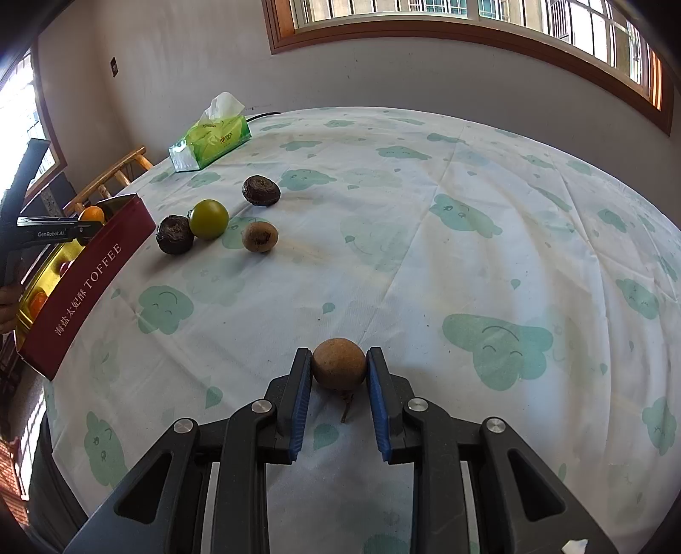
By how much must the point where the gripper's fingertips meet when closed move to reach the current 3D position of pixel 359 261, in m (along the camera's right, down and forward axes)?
(0.012, -0.056, 0.044)

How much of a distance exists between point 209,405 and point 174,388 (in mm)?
29

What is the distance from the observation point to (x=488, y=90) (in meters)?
0.52

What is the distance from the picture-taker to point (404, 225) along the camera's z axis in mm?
193

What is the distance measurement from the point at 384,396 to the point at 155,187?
494 millimetres

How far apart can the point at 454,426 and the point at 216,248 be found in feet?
0.69

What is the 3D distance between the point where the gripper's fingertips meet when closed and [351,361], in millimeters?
23

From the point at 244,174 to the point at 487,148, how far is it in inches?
13.74

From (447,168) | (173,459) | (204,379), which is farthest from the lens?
(447,168)

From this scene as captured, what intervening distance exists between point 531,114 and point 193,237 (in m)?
0.91

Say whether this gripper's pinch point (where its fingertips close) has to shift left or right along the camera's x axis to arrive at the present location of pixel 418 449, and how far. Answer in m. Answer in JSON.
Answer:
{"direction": "right", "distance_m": 0.022}

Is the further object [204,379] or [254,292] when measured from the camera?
[254,292]

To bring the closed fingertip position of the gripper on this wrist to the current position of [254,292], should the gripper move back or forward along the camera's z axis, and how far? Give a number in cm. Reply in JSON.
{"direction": "forward", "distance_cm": 3.7}

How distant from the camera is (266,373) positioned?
0.13m

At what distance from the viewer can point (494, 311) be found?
0.445 ft

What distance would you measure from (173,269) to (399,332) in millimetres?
190

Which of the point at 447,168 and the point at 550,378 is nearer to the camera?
the point at 550,378

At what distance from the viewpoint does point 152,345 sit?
147 mm

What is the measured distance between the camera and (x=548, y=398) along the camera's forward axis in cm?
9.6

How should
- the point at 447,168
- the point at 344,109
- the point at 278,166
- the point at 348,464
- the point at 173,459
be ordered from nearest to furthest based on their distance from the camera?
the point at 173,459, the point at 348,464, the point at 447,168, the point at 278,166, the point at 344,109

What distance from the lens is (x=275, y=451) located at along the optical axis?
64mm

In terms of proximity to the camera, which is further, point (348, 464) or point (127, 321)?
point (127, 321)

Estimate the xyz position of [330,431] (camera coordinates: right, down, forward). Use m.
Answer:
(-0.004, 0.064, 0.106)

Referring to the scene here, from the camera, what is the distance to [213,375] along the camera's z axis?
13.1 centimetres

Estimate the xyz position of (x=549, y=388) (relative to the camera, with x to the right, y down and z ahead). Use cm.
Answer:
(11.3, 5.2, 9.9)

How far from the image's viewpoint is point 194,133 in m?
0.34

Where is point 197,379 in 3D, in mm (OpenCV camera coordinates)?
(-82, 52, 129)
